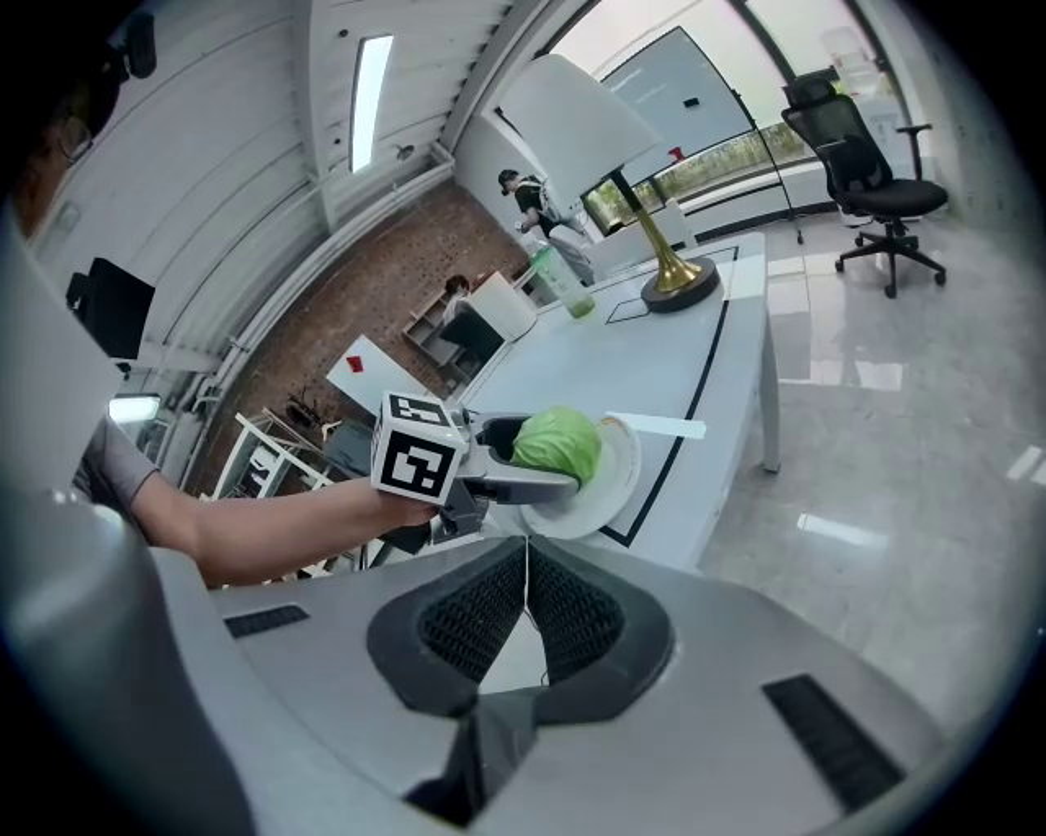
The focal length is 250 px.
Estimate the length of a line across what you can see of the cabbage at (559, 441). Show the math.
Physical size ≈ 8.5 cm
Edge pixels: (520, 428), (600, 455)
Size in pixels = sqrt((600 - 520)^2 + (455 - 428)^2) = 84 px
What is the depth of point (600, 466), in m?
0.242
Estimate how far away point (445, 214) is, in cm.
272.5
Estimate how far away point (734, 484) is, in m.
0.154
